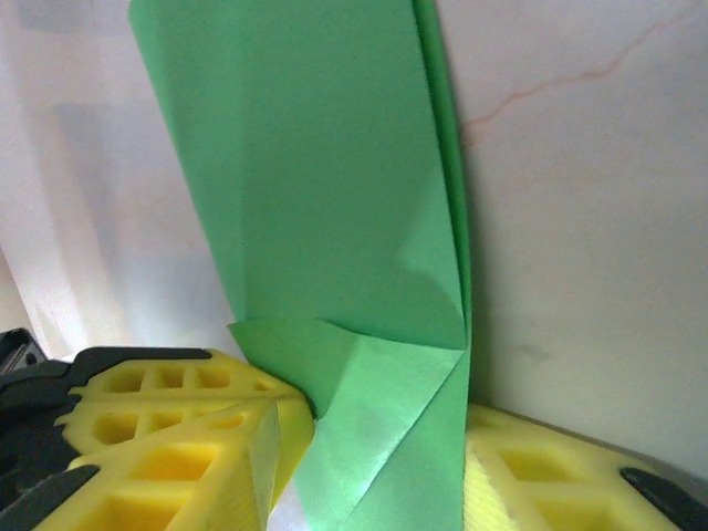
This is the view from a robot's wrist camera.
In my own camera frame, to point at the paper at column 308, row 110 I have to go up.
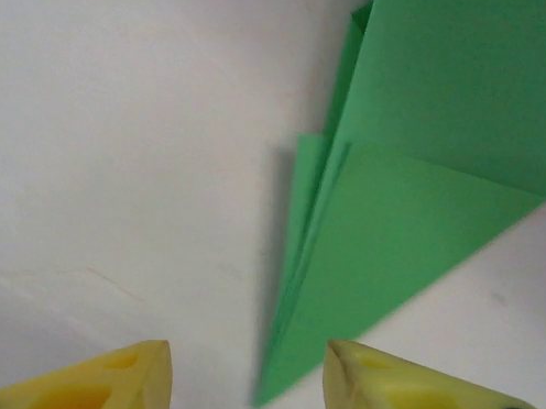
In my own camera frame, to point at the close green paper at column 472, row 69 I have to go up.
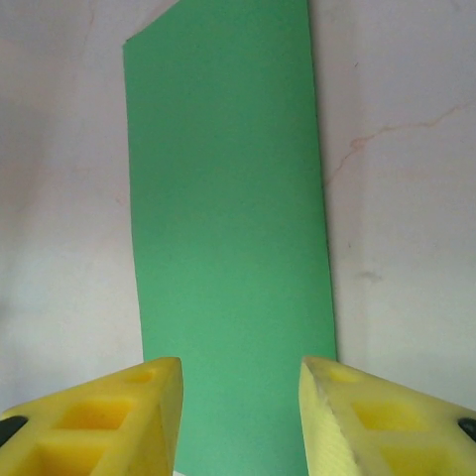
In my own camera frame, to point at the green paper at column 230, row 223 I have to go up.
